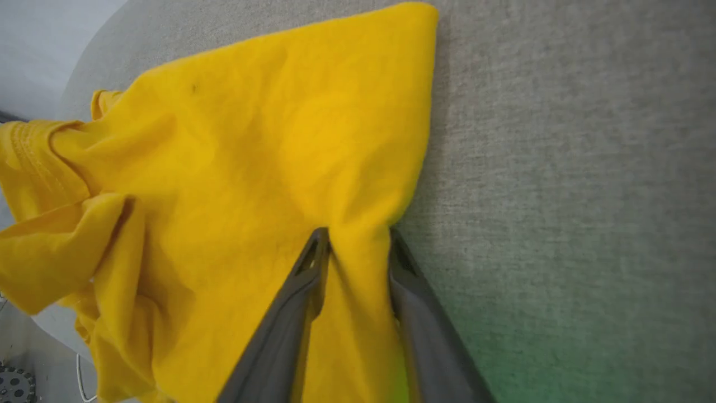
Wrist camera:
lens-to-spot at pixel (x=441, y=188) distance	99 millimetres
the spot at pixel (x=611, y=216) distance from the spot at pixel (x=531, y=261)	25 millimetres
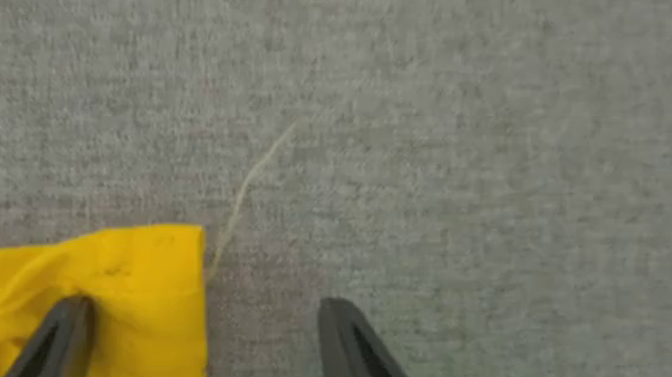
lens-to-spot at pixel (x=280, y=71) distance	124 millimetres
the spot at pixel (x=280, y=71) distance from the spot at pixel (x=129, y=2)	34 millimetres
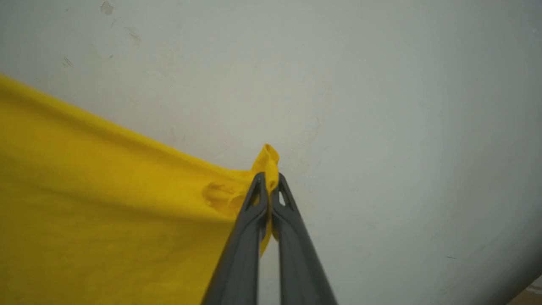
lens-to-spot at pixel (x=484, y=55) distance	311 millimetres
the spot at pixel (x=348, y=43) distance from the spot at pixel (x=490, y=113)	290 millimetres
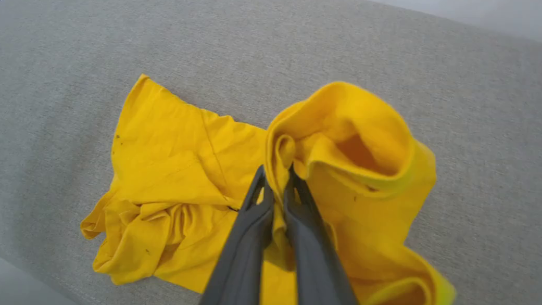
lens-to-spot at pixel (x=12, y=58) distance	355 millimetres
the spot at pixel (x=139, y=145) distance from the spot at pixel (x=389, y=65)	306 millimetres
